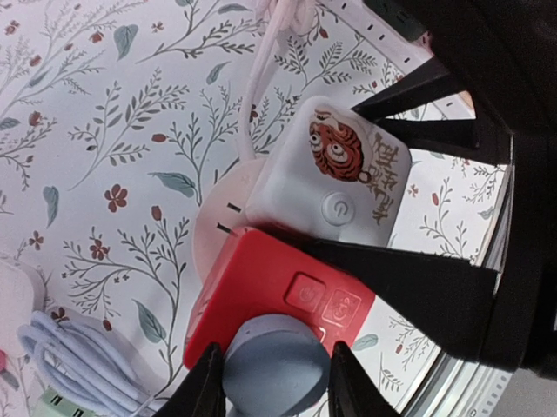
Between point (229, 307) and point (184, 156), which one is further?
point (184, 156)

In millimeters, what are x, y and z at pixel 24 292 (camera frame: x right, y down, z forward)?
(-160, 56, 137)

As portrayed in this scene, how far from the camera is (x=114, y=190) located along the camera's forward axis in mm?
172

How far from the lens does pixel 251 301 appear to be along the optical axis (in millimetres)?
98

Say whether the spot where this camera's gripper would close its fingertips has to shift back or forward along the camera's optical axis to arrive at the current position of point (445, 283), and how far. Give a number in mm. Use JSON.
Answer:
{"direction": "back", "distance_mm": 35}

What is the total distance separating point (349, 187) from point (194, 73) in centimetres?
14.5

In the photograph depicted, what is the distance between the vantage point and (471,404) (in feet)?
0.728

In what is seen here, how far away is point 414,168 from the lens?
0.739 feet

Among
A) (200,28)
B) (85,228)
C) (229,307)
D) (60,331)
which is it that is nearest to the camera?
(229,307)

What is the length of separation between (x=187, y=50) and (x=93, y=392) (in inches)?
9.30

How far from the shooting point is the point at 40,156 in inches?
6.32

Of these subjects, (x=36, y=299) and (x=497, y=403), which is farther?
(x=497, y=403)

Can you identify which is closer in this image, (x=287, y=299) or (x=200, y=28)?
(x=287, y=299)

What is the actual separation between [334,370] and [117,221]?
0.506ft

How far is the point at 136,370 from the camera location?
0.163 meters

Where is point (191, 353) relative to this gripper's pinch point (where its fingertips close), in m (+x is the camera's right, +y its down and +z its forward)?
(-0.030, 0.000, 0.001)

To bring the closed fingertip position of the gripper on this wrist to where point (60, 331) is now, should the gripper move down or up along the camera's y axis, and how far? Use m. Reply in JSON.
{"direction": "down", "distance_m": 0.019}

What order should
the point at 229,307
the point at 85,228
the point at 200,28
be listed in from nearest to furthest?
1. the point at 229,307
2. the point at 85,228
3. the point at 200,28

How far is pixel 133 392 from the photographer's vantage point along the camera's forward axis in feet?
0.443

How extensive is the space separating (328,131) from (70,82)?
190 mm

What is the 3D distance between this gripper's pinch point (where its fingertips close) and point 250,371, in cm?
1.5

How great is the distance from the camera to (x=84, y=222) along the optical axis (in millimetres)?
165

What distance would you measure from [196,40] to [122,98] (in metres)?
0.070

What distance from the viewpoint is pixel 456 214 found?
0.763 feet

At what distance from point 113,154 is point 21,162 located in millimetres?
76

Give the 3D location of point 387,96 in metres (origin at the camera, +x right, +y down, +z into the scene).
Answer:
(0.043, -0.042, 0.104)

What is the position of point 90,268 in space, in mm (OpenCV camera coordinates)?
(-120, 41, 164)
